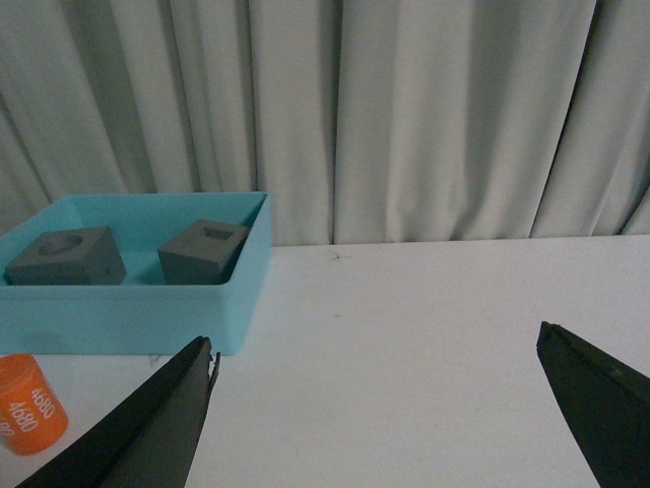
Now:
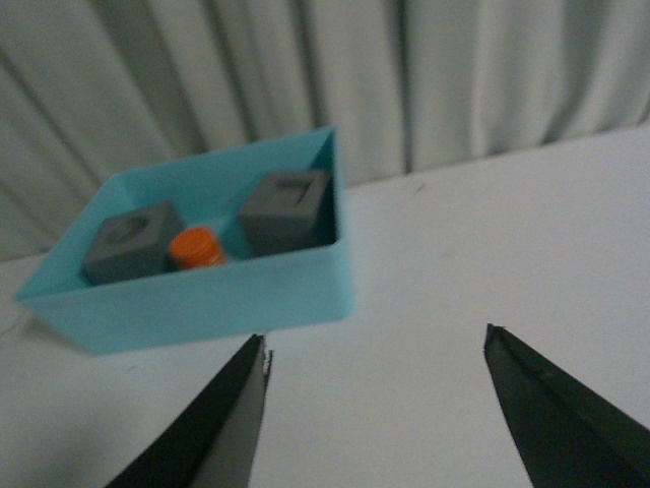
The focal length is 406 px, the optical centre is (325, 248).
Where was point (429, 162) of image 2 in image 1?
[350, 238]
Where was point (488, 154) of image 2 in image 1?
[401, 240]
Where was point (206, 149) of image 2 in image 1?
[154, 192]
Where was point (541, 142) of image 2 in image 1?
[447, 239]
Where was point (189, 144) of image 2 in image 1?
[141, 183]
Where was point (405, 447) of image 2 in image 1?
[245, 473]
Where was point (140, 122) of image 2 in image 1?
[100, 155]
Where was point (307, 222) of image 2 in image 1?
[215, 265]
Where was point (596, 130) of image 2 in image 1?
[494, 237]
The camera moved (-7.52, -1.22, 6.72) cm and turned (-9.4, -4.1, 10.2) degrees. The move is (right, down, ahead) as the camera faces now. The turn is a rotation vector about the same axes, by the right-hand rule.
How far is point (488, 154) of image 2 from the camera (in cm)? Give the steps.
In image 1: (401, 240)
Lens distortion: small
Without the rotation = (401, 240) rotated by (9.4, 4.1, -10.2) degrees = (424, 156)
Shift in x = 424 - 488 = -64 px
Pixels from centre = 424 - 325 = 99 px
Depth = (focal length × move right - pixels from centre × move ahead) / shift = (406 × (-7.52) - 99 × 6.72) / (-64) = (-3053.12 - 665.28) / (-64) = -3718.4 / (-64) = 58.1 cm
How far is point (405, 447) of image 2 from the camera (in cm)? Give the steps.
In image 1: (245, 473)
Lens distortion: small
Without the rotation = (245, 473) rotated by (9.4, 4.1, -10.2) degrees = (311, 398)
Shift in x = 311 - 405 = -94 px
Pixels from centre = 311 - 325 = -14 px
Depth = (focal length × move right - pixels from centre × move ahead) / shift = (406 × (-7.52) - (-14) × 6.72) / (-94) = (-3053.12 - (-94.08)) / (-94) = -2959.04 / (-94) = 31.5 cm
